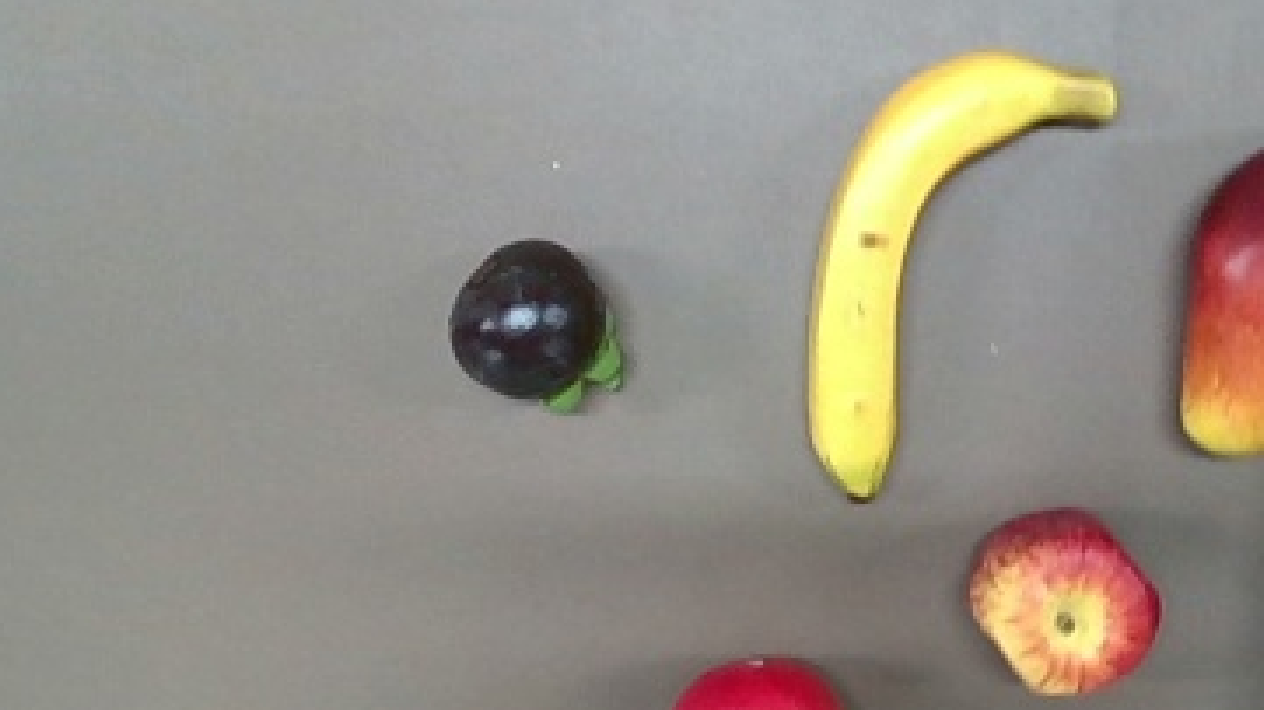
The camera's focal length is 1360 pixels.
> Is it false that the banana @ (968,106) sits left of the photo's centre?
yes
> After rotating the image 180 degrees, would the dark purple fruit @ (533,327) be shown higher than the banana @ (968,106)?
yes
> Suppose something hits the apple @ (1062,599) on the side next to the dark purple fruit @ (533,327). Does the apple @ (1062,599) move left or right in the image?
right
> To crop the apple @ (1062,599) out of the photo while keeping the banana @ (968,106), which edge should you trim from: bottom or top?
bottom
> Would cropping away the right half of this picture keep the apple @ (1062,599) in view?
no
